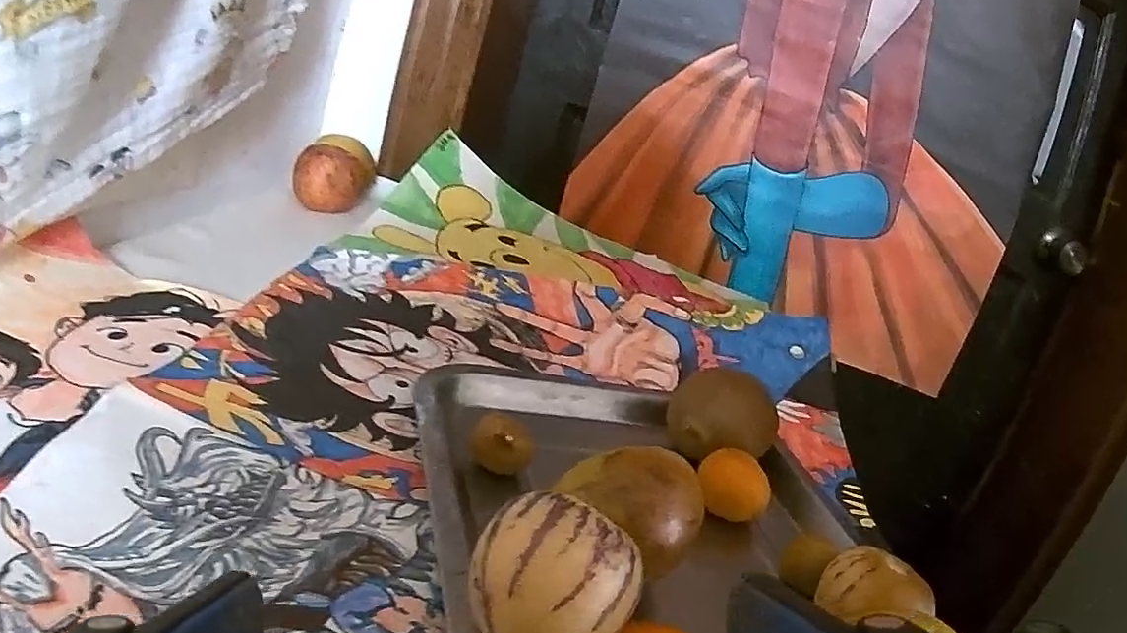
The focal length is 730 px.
Query: The reddish fruit near 330,173 doesn't move, so does the small olive-green fruit near 500,442 have to travel farther from the camera or closer to the camera to get to it?
Result: Farther
Query: Which way across the photo must the reddish fruit near 330,173 be dragged so that it reaches the brown fruit near 643,501? Answer right or left.
Result: Right
Query: When the striped melon is the comparison point, does the kiwi sit closer to the camera or farther from it?
Result: Farther
Query: Going by the photo, to move the small olive-green fruit near 500,442 to where the kiwi is, would you go right or left?
Result: Right
Query: At a 3 inches opening, is the small olive-green fruit near 500,442 too wide for the gripper fingers? Yes or no?
Result: No
Query: Toward the reddish fruit near 330,173, does the striped melon need to move up or down in the image?
Result: Up
Query: The brown fruit near 643,501 is fixed in place; which horizontal direction should the metal tray near 459,507 be shifted to reach it?
Result: Right
Query: Would carrying the metal tray near 459,507 to the reddish fruit near 330,173 move it farther from the camera or closer to the camera?
Result: Farther
